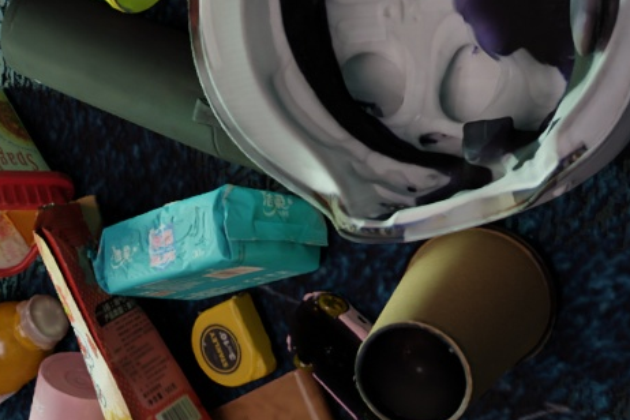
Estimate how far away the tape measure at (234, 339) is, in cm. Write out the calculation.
Edge pixels: (215, 305), (249, 384)
Physical size ≈ 5.9 cm
Apparent size = √((249 − 215)² + (384 − 305)²) = 86 px
Focal length ≈ 1250 px
Distance from the camera = focal length × physical size ÷ apparent size = 1250 × 5.9 ÷ 86 = 85.8 cm
